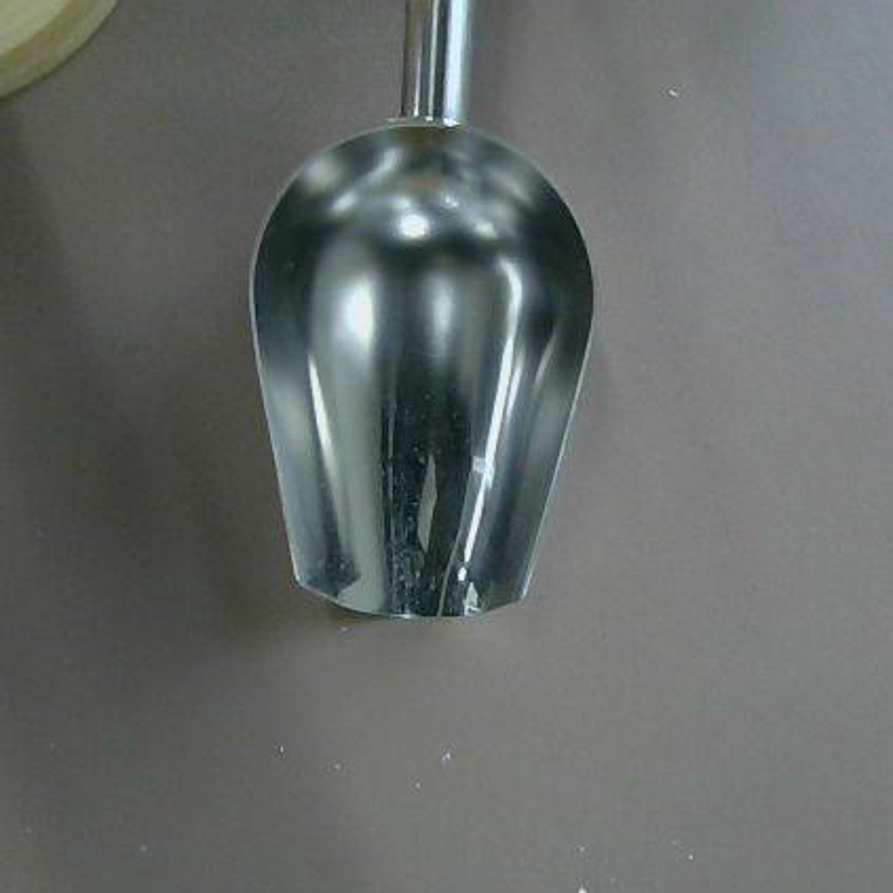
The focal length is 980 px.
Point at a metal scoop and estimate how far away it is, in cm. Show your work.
Pixel: (421, 275)
Edge pixels: (252, 308), (590, 308)
Size in pixels = 590 − 252 = 338 px
Actual size ≈ 9.5 cm
Depth = focal length × actual size / size in pixels = 980 × 9.5 / 338 = 27.5 cm
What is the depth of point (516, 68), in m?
0.32
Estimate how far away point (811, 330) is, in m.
0.32
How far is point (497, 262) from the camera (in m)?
0.29
